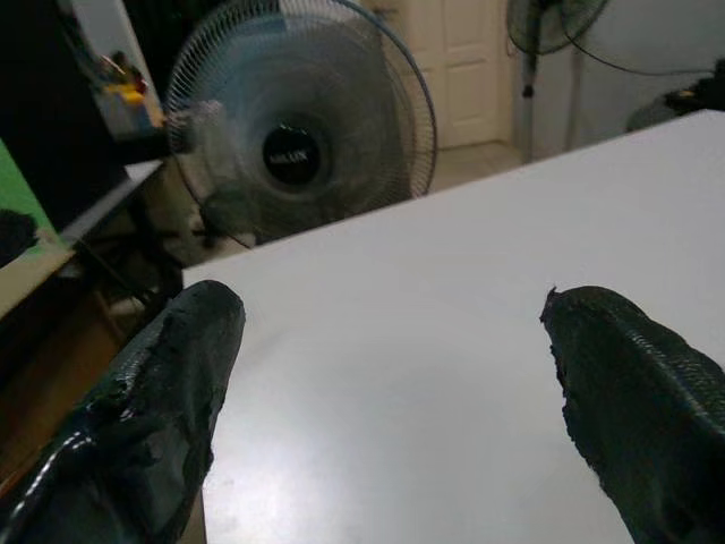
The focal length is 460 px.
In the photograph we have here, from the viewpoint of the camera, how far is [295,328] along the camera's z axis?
0.346 meters

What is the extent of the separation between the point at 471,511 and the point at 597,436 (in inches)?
5.61

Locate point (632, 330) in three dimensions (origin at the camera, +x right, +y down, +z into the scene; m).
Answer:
(0.043, 0.010, 0.073)

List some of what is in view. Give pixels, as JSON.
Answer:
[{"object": "pale door", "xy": [476, 62]}]

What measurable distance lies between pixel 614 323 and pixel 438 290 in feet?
0.942

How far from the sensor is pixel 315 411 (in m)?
0.270

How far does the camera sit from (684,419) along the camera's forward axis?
6.0cm

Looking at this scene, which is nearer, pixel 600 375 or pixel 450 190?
pixel 600 375

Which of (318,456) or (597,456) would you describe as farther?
(318,456)

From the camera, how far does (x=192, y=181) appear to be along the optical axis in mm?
801

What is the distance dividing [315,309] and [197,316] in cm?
28.5

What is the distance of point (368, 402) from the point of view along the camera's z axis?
0.883ft

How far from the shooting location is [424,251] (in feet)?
1.388

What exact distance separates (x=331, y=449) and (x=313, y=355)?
0.262 ft

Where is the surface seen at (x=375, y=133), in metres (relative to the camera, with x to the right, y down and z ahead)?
(0.020, -0.214, 0.732)

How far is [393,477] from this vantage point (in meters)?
0.225

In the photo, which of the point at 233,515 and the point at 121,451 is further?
the point at 233,515

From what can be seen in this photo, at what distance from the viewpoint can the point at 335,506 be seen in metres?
0.217
